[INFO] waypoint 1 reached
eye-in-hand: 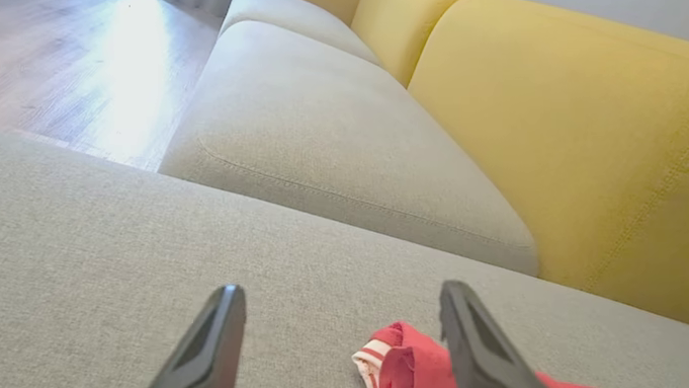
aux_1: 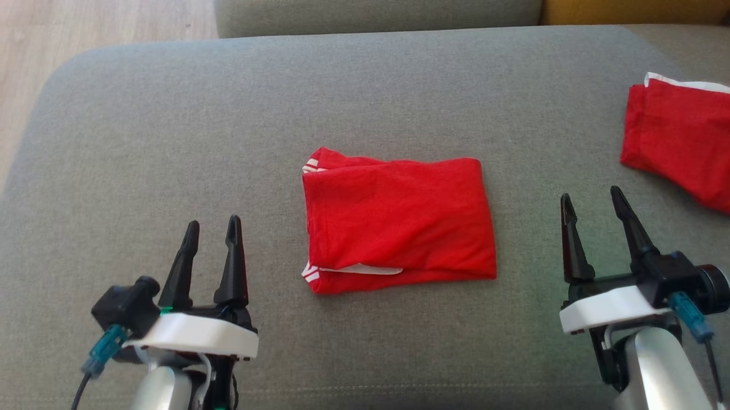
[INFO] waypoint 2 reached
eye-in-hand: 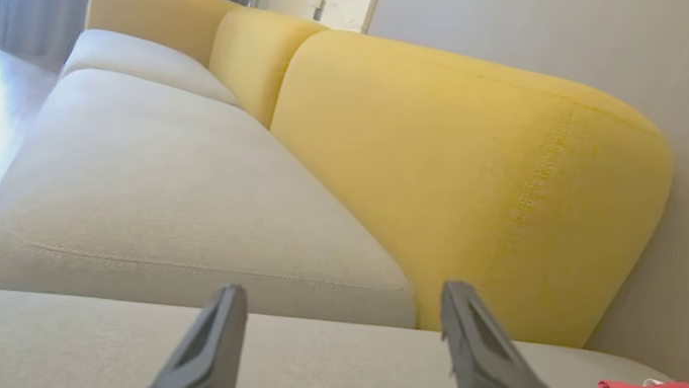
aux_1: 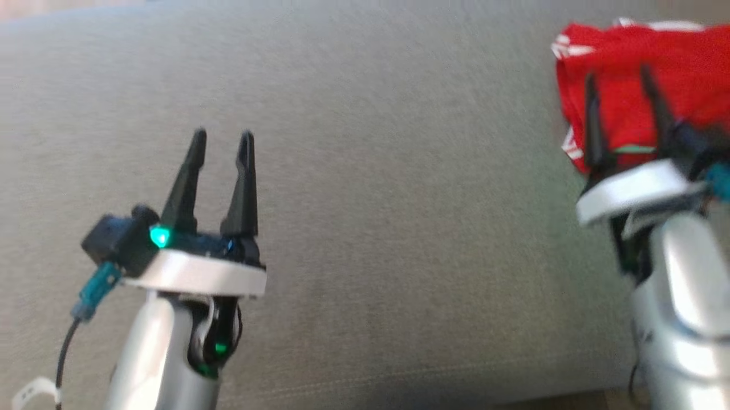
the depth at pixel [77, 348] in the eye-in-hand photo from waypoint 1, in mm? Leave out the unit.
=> 228
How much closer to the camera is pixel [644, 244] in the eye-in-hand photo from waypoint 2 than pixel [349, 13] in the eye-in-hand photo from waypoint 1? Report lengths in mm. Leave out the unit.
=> 1980
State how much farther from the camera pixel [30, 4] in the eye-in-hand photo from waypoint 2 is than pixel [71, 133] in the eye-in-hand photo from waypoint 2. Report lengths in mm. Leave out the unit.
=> 2269
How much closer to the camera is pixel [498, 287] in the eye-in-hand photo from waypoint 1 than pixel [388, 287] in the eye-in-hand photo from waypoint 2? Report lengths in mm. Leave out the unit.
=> 240
